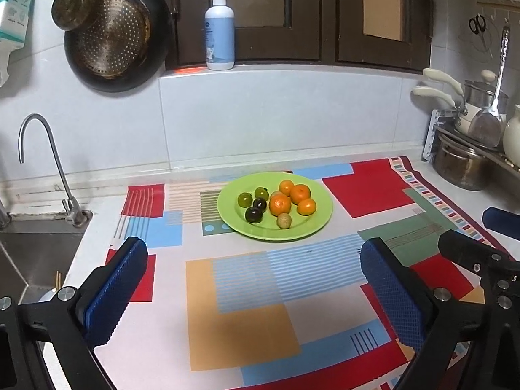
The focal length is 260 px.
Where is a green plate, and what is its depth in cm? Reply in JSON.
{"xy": [312, 229], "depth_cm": 40.8}
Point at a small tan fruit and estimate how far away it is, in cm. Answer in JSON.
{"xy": [283, 221], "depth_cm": 42.5}
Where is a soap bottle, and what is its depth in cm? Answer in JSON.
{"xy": [219, 31], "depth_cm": 44.8}
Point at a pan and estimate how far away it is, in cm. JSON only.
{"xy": [118, 40], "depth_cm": 37.2}
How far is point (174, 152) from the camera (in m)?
0.538
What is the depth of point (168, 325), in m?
0.266
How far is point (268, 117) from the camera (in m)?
0.545
